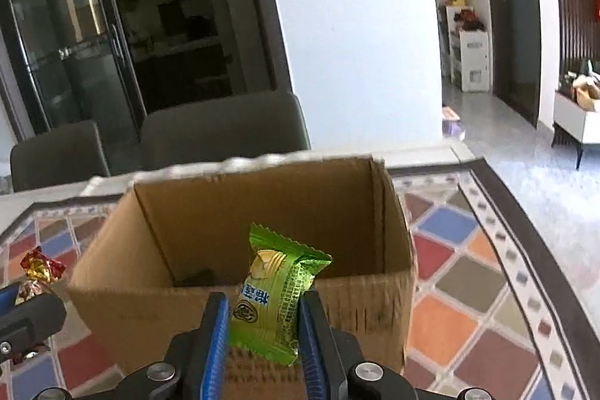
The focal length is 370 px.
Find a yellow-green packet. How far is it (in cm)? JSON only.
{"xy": [286, 267], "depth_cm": 11.8}
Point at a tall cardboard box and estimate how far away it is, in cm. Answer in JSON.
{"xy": [169, 233], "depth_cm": 36.7}
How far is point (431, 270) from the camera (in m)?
0.37
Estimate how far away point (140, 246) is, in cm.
34.3
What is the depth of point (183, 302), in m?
0.21
